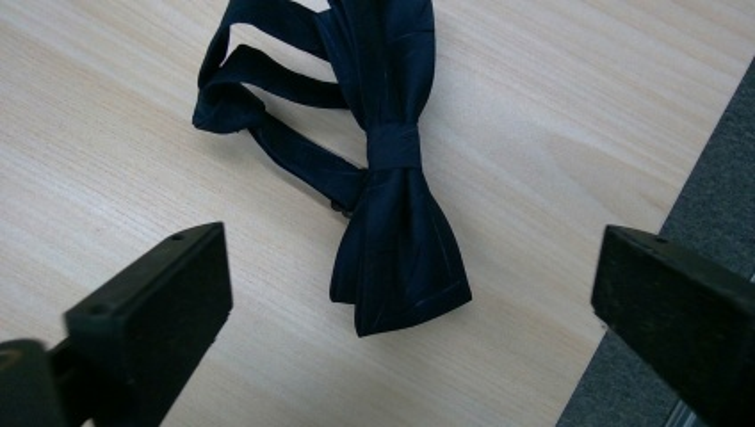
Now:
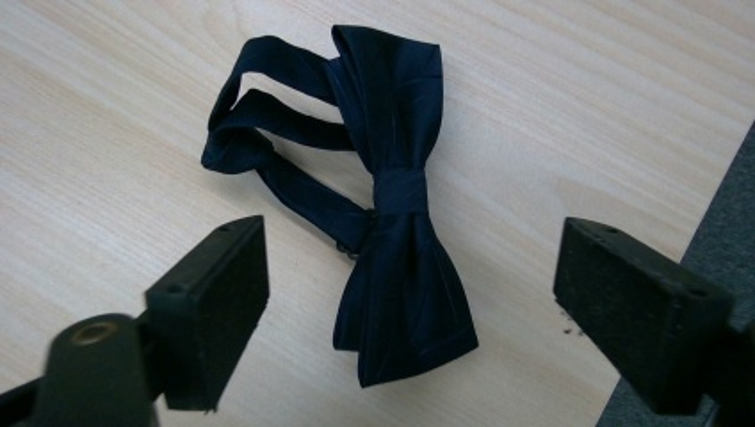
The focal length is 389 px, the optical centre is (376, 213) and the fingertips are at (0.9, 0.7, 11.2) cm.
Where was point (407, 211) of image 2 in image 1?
[400, 166]
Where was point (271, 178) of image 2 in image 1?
[264, 138]
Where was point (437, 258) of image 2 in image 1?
[431, 214]
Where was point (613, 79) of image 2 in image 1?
[606, 33]
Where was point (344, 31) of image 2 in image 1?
out of view
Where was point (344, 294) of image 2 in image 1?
[339, 252]
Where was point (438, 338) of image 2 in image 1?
[433, 291]
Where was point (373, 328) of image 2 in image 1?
[368, 282]
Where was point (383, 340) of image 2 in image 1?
[379, 293]
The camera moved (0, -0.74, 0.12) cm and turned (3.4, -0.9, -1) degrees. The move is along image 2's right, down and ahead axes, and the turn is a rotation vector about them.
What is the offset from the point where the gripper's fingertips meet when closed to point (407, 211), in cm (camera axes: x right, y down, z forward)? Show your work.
Match in image 1: (400, 166)
Lens distortion: small
Corrected for the turn = (400, 166) rotated by (-3.4, 0.9, 1) degrees = (407, 190)
Parallax in y = 190 - 211 = -21 px
Pixels from centre = 190 - 213 = -23 px
Depth = (focal length · move down - pixels from centre · move ahead) / parallax = (389 · (-0.74) - (-23) · 0.12) / (-21) = (-287.86 - (-2.76)) / (-21) = -285.1 / (-21) = 13.6 cm
Right of the camera = (x - centre x) · depth / focal length = (407 - 376) · 13.6 / 389 = 1.1 cm
Down from the camera = (y - centre y) · depth / focal length = (211 - 213) · 13.6 / 389 = -0.1 cm
Offset = (right, down, depth) - fingertips = (1.1, -0.1, 13.6) - (0.9, 0.7, 11.2) = (0.2, -0.8, 2.4) cm
Between the fingers? no
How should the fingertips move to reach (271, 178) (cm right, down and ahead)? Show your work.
Match in image 1: (264, 138)
Lens distortion: small
Corrected for the turn = (264, 138) rotated by (-3.4, 0.9, 1) degrees = (273, 160)
Parallax in y = 160 - 178 = -18 px
Pixels from centre = 160 - 213 = -53 px
Depth = (focal length · move down - pixels from centre · move ahead) / parallax = (389 · (-0.74) - (-53) · 0.12) / (-18) = (-287.86 - (-6.36)) / (-18) = -281.5 / (-18) = 15.6 cm
Right of the camera = (x - centre x) · depth / focal length = (271 - 376) · 15.6 / 389 = -4.2 cm
Down from the camera = (y - centre y) · depth / focal length = (178 - 213) · 15.6 / 389 = -1.4 cm
Offset = (right, down, depth) - fingertips = (-4.2, -1.4, 15.6) - (0.9, 0.7, 11.2) = (-5.1, -2.1, 4.4) cm
Between the fingers? no
